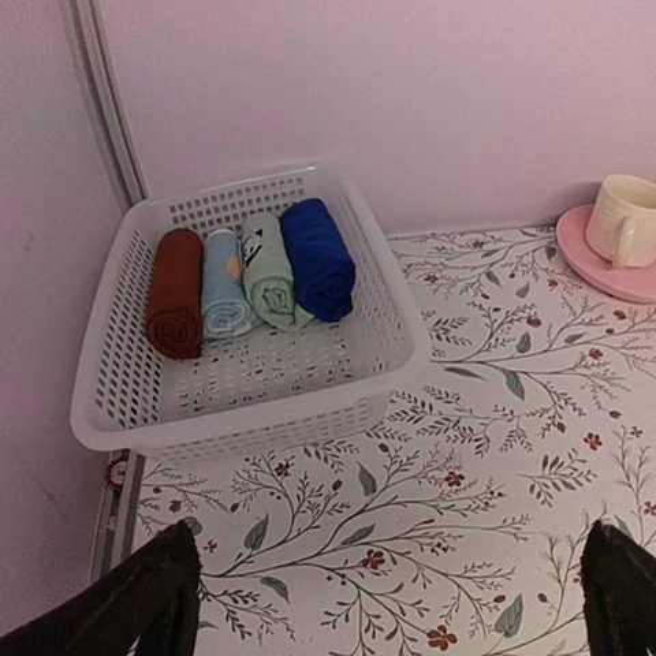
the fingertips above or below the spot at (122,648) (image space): Above.
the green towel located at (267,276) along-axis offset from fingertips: 34.4 cm.
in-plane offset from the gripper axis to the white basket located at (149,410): Left 21.2 cm; down 14.2 cm.
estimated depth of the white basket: 36.9 cm.
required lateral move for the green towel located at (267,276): Left.
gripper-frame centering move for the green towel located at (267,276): Left 11.8 cm; down 6.0 cm.
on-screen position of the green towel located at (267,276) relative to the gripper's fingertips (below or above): Above.
